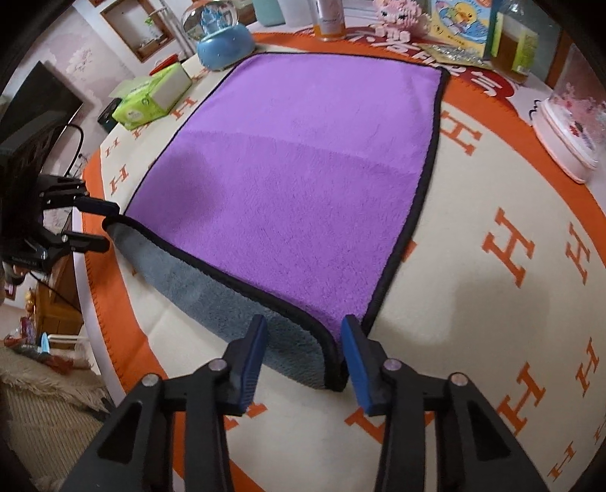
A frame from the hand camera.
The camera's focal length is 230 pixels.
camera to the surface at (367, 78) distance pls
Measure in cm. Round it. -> 19 cm
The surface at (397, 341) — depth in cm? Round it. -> 13 cm
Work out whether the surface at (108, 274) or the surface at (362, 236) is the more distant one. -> the surface at (108, 274)
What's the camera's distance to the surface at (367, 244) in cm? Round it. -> 14 cm
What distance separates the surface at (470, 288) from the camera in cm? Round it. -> 12 cm
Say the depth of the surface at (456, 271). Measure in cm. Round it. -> 13 cm
